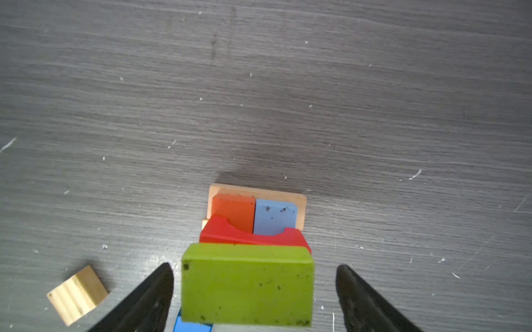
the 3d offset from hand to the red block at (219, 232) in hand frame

2.0 centimetres left, 0.9 centimetres up and 1.7 centimetres forward, gripper frame.

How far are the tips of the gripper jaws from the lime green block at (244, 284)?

It's 1.5 centimetres.

